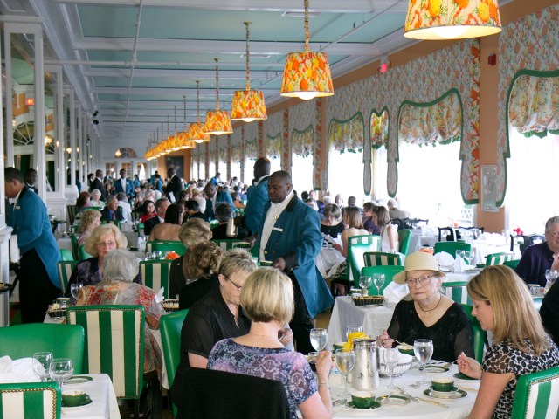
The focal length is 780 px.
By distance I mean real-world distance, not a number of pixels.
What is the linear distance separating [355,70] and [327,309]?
297 inches

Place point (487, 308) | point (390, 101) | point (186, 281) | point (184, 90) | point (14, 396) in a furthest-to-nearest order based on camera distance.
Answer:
1. point (184, 90)
2. point (390, 101)
3. point (186, 281)
4. point (487, 308)
5. point (14, 396)

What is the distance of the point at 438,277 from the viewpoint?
4027mm

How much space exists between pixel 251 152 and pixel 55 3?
15.9 metres

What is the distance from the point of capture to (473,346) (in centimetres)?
401

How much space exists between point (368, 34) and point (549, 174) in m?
4.47

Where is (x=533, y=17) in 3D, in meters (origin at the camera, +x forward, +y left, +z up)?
(9.17, -2.97, 2.26)

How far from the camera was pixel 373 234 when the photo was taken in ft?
31.1

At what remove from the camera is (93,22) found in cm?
1204

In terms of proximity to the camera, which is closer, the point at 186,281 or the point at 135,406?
the point at 135,406

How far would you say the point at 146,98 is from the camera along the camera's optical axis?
2330 cm

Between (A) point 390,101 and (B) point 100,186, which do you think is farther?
(B) point 100,186

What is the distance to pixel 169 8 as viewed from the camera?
10398 millimetres

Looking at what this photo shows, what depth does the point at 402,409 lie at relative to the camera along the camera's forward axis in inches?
117

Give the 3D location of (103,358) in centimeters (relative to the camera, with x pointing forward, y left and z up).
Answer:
(436, 98, -83)

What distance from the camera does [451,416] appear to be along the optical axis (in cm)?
298

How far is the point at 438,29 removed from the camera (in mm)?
3934

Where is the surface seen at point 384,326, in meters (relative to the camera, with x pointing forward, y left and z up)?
(5.30, -0.71, -0.79)

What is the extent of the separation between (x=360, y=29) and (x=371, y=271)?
7.24m

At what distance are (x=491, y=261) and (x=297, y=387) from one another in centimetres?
475

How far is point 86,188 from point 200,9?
1561 centimetres

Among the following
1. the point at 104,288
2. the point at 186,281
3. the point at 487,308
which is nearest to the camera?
the point at 487,308

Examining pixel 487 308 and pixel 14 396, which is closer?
pixel 14 396
